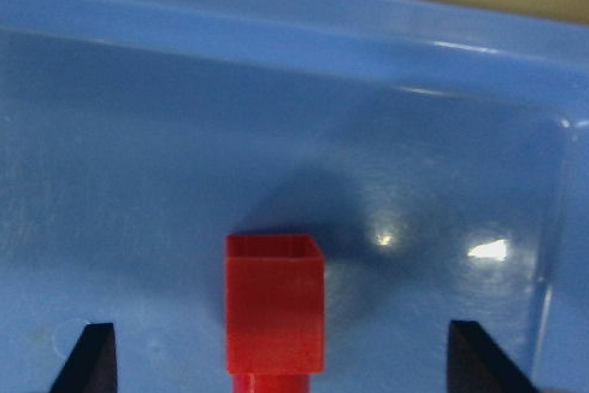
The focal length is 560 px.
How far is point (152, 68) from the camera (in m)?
0.201
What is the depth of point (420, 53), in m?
0.184
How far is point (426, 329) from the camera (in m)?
0.209
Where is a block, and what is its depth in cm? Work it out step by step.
Pixel: (271, 316)
Endpoints: (225, 326), (325, 326)
Apparent size = 325 − 225 = 100 px
Real size ≈ 3.1 cm
Depth = focal length × real size ÷ apparent size = 560 × 3.1 ÷ 100 = 17.4 cm
